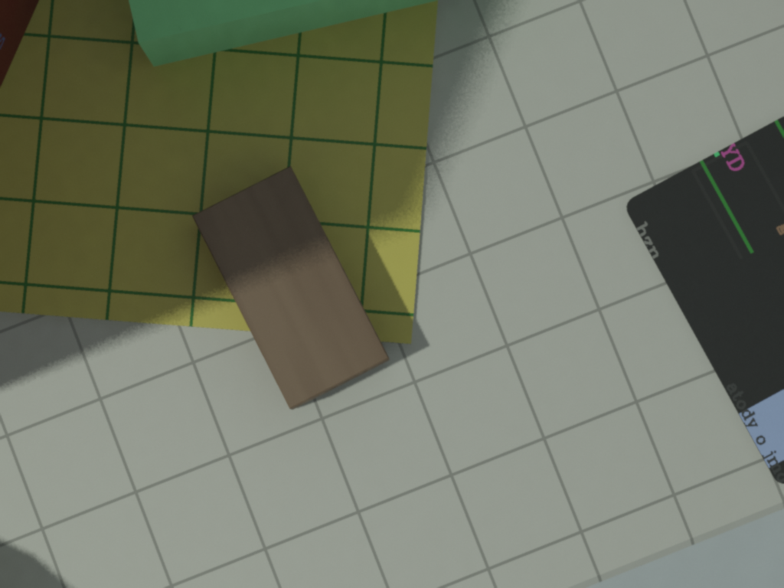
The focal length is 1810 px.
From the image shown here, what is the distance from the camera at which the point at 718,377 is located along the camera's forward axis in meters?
0.480

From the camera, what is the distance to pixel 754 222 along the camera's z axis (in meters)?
0.483

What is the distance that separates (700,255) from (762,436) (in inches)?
1.99

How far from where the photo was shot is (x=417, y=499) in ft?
1.568

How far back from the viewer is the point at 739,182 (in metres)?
0.484

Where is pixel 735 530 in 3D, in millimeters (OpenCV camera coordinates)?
(255, 175, 1345)

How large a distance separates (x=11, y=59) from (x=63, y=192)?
0.038m

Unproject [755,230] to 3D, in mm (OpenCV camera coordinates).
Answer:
(97, -17, 483)

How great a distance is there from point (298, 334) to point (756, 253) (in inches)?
4.87

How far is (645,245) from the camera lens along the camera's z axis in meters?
0.482

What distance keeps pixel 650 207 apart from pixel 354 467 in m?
0.105

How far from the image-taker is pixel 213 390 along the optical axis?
0.480 m

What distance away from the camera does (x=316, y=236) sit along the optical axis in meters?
0.467

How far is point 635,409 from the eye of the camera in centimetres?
48.0

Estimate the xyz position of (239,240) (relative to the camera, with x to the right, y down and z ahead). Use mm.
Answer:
(-39, -14, 467)

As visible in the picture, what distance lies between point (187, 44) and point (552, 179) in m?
0.103

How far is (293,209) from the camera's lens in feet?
1.535

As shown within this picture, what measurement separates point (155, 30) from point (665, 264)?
5.78 inches
